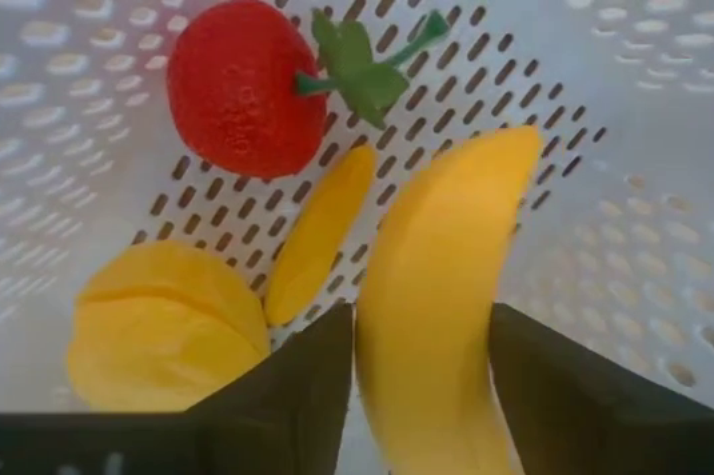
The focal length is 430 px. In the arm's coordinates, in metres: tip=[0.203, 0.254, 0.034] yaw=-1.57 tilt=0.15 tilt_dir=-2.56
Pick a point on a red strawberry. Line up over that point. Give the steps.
Red strawberry: at (250, 87)
Going straight down, the gripper lands at: (426, 314)
Error right in the image ~ -0.040 m
Error up in the image ~ 0.052 m
Image right, in the arm's axes = (cos(yaw), sin(yaw)) = (cos(-1.57), sin(-1.57)) = (0.001, -1.000)
Image up, in the arm's axes = (-sin(yaw), cos(yaw)) = (1.000, 0.001)
Move = error right * image right + error up * image up = -0.040 * (0.001, -1.000) + 0.052 * (1.000, 0.001) = (0.052, 0.040) m
Target = tip + move = (0.203, 0.254) + (0.052, 0.040) = (0.255, 0.294) m
Length of the move = sqrt(0.052**2 + 0.040**2) = 0.066 m
Already lined up (within 0.02 m)? 0.066 >= 0.02, so no
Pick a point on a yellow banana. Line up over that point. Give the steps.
Yellow banana: at (437, 294)
Going straight down, the gripper lands at: (426, 314)
Error right in the image ~ 0.000 m
Error up in the image ~ 0.013 m
Image right, in the arm's axes = (cos(yaw), sin(yaw)) = (cos(-1.57), sin(-1.57)) = (0.001, -1.000)
Image up, in the arm's axes = (-sin(yaw), cos(yaw)) = (1.000, 0.001)
Move = error right * image right + error up * image up = 0.000 * (0.001, -1.000) + 0.013 * (1.000, 0.001) = (0.013, 0.000) m
Target = tip + move = (0.203, 0.254) + (0.013, 0.000) = (0.216, 0.254) m
Length of the move = sqrt(0.013**2 + 0.000**2) = 0.013 m
Already lined up (within 0.02 m)? 0.013 < 0.02, so yes
